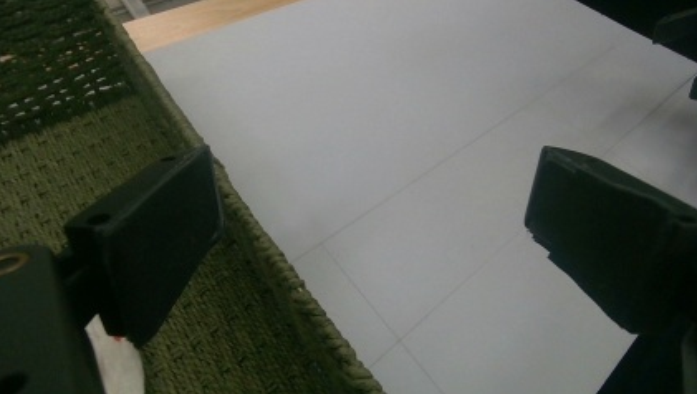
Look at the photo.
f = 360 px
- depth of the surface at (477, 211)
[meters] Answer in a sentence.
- In camera coordinates, the surface at (477, 211) has a depth of 0.313 m.
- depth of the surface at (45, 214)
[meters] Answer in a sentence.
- In camera coordinates, the surface at (45, 214) has a depth of 0.269 m.
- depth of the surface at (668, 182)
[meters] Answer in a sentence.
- In camera coordinates, the surface at (668, 182) has a depth of 0.356 m.
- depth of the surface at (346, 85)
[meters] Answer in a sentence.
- In camera coordinates, the surface at (346, 85) has a depth of 0.383 m.
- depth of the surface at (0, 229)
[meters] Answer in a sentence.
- In camera coordinates, the surface at (0, 229) has a depth of 0.259 m.
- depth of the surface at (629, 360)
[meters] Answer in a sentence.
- In camera coordinates, the surface at (629, 360) has a depth of 0.254 m.
